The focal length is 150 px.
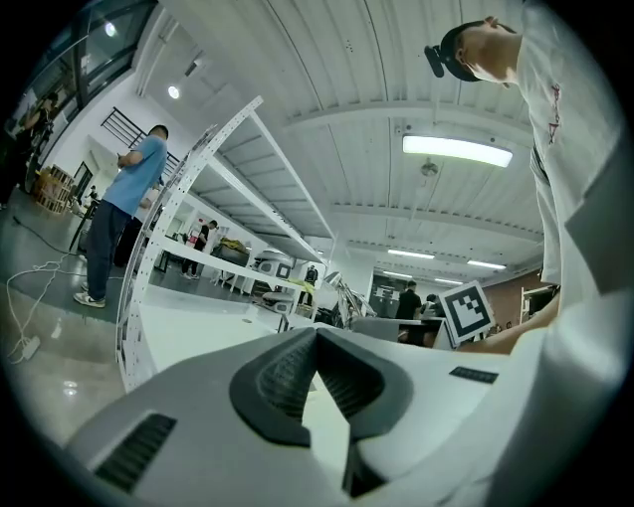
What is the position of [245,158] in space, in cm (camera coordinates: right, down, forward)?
(-58.8, -78.1, 104.1)

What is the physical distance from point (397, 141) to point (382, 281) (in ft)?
16.250

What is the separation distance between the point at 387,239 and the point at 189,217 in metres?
6.734

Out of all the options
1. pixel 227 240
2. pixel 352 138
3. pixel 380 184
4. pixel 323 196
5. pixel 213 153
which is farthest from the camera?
pixel 323 196

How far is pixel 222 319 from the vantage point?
61.0 cm

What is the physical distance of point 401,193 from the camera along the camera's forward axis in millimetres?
2243

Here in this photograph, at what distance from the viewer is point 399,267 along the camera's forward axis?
5062 millimetres

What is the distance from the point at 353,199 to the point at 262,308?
8.226 ft

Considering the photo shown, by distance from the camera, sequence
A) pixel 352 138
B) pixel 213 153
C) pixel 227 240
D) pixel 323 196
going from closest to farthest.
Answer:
pixel 213 153, pixel 227 240, pixel 352 138, pixel 323 196

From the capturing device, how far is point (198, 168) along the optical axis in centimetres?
49.6

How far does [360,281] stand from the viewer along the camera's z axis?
15.772ft

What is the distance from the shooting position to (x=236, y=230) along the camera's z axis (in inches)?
174.72

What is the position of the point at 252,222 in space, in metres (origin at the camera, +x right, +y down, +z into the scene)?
(-0.585, -0.284, 1.280)

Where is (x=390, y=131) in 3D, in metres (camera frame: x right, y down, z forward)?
(0.855, -1.416, 1.349)

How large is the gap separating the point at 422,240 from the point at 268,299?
3.797 meters

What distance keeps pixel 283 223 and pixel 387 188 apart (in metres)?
2.041

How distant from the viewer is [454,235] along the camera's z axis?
269.8 cm

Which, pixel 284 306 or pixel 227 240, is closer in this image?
pixel 227 240

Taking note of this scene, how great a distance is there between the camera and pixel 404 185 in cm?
206.2

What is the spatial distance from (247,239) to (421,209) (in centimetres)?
447.9

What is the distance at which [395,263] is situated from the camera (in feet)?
16.969

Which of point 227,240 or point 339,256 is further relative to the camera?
point 339,256

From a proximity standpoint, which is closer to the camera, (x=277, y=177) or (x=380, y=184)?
(x=277, y=177)
